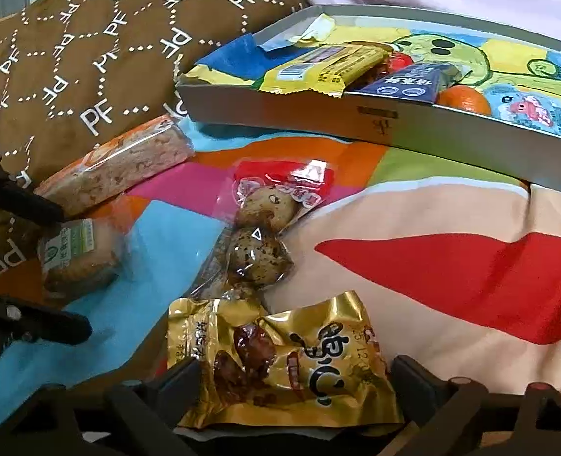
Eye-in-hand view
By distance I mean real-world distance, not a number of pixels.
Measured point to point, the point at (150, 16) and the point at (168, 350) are 33 centimetres apart.
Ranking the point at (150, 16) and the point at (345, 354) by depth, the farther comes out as the point at (150, 16).
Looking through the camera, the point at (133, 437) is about 6 centimetres away.
